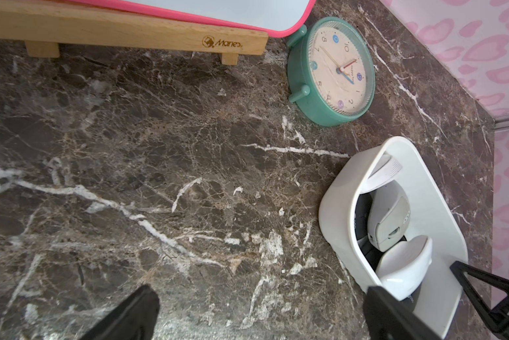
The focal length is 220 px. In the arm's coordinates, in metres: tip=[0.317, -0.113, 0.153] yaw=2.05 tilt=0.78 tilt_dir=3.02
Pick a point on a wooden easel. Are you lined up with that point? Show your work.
Wooden easel: pixel (7, 14)
Going straight down, the gripper lands at: (192, 247)
Error right in the image ≈ -0.121 m
Error up in the image ≈ 0.137 m
Image right, in the arm's axes = (cos(yaw), sin(yaw)) = (cos(2.05), sin(2.05)) = (-0.461, 0.887)
Image up, in the arm's axes = (-sin(yaw), cos(yaw)) = (-0.887, -0.461)
Move = error right × image right + error up × image up = -0.121 × (-0.461, 0.887) + 0.137 × (-0.887, -0.461) = (-0.066, -0.170) m
Goal = tip + move = (0.317, -0.113) + (-0.066, -0.170) = (0.251, -0.283) m
Length of the move = √((-0.066)² + (-0.170)²) = 0.182 m
Lined up (within 0.02 m)? 0.182 ≥ 0.02, so no
